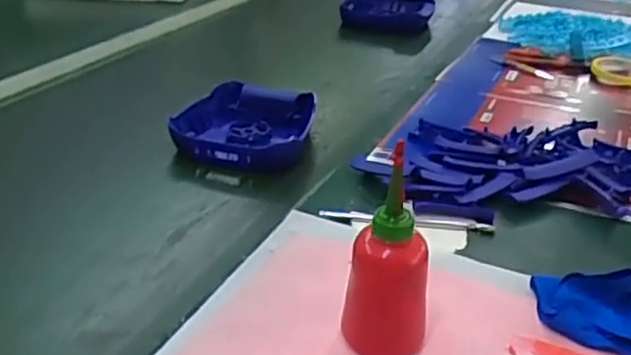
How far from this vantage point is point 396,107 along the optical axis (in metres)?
1.08

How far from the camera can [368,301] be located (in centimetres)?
49.3

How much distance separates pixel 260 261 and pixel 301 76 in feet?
3.47

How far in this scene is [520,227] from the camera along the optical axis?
26.94 inches

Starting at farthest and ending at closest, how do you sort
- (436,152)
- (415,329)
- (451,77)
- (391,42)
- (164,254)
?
(391,42), (451,77), (436,152), (164,254), (415,329)

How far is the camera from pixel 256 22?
1473 mm

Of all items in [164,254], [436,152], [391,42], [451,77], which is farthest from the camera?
[391,42]

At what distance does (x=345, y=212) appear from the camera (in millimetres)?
687

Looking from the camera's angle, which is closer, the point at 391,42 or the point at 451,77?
the point at 451,77

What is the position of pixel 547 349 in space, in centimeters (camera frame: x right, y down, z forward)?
(18.6, 13.8, 52.1)

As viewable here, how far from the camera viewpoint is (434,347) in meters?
0.52

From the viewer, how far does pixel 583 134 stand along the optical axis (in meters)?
0.84

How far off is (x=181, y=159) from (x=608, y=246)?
497mm

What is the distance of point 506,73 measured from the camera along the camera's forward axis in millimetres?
1098

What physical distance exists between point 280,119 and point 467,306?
417 mm

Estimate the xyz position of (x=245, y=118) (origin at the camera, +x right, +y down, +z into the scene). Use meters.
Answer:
(-0.094, -0.078, 0.868)

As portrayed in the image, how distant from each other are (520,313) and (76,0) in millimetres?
1201

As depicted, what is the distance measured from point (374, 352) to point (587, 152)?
1.375ft

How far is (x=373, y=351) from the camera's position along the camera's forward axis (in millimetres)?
506

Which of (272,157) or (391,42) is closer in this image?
(272,157)

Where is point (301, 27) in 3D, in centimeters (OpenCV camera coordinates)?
(-3.4, -37.6, 163.1)

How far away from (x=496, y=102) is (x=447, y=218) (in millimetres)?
352

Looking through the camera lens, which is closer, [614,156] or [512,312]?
[512,312]
